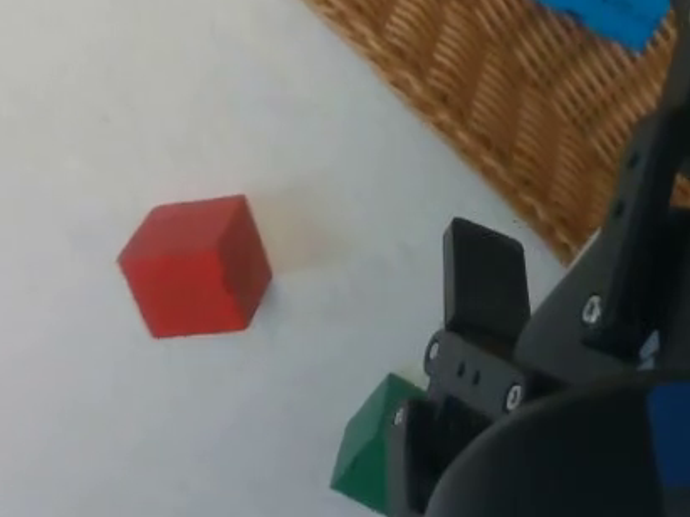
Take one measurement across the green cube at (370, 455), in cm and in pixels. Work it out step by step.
Physical size ≈ 6.8 cm
Opposite edges: (356, 501), (395, 376)
Apparent size = √((395 − 356)² + (501 − 376)²) = 131 px
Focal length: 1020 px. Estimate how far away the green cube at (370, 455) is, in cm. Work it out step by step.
Distance = focal length × physical size / apparent size = 1020 × 6.8 / 131 = 52.9 cm
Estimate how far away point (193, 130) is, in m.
0.489
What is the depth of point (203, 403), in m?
0.584
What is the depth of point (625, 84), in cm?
43.8
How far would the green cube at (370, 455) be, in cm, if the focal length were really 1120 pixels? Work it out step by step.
Distance = focal length × physical size / apparent size = 1120 × 6.8 / 131 = 58.1 cm
